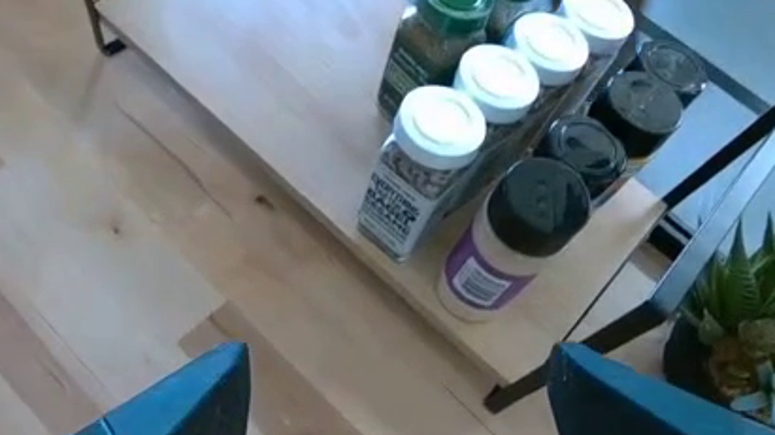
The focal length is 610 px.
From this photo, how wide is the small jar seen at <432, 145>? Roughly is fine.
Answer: That'd be about 4 cm.
